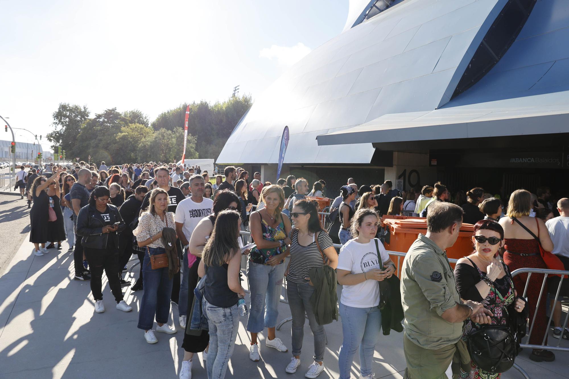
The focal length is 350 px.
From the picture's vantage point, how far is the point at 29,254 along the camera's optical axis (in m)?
8.70

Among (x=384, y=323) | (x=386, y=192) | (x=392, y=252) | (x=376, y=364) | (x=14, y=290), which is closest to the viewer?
(x=384, y=323)

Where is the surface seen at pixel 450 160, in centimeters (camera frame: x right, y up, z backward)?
(594, 103, -1238)

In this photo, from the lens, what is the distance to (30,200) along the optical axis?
52.3 ft

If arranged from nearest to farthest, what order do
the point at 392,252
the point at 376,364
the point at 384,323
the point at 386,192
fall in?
the point at 384,323 < the point at 376,364 < the point at 392,252 < the point at 386,192

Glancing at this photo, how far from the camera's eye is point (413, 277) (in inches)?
101

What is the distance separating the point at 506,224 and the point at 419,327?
8.98ft

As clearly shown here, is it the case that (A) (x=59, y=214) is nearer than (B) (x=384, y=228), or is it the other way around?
(B) (x=384, y=228)

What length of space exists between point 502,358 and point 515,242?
2.26m

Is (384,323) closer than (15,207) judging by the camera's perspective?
Yes

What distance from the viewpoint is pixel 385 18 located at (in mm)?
20109

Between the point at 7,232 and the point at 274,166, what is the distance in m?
12.8

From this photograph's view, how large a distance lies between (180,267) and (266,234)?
1566 millimetres

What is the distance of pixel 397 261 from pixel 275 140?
1485 centimetres

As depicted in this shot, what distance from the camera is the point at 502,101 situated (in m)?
9.81

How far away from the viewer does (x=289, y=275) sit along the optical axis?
12.9 feet

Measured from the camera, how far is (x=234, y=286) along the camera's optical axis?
3.16m

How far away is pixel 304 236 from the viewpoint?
12.7 ft

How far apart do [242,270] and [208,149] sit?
5254 centimetres

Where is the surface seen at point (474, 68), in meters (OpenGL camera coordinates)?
(6.34, 4.04, -11.55)

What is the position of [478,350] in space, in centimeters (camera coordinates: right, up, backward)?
(154, -128, -276)

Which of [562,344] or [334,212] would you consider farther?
[334,212]

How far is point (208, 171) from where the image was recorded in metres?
28.2
